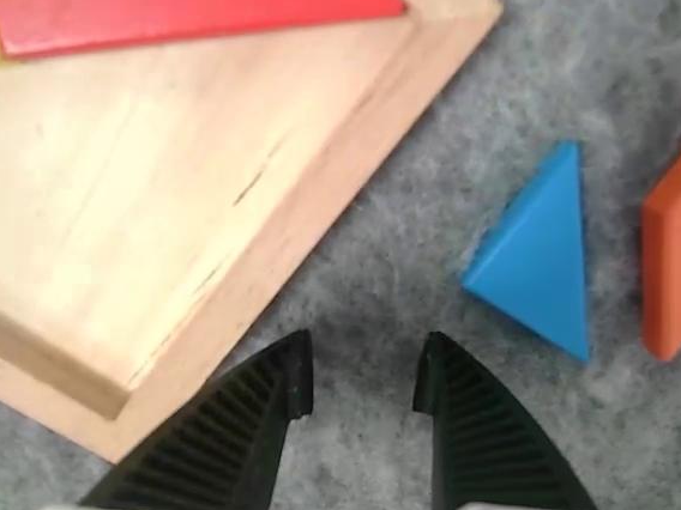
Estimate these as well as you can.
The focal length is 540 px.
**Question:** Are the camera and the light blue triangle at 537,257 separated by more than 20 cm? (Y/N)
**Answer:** N.

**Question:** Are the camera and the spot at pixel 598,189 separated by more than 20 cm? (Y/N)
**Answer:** N.

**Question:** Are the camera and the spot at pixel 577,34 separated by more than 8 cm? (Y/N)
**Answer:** Y.

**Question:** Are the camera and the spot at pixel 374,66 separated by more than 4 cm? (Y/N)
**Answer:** Y.

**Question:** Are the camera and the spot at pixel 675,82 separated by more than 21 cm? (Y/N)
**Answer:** N.

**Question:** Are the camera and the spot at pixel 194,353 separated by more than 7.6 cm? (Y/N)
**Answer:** Y.

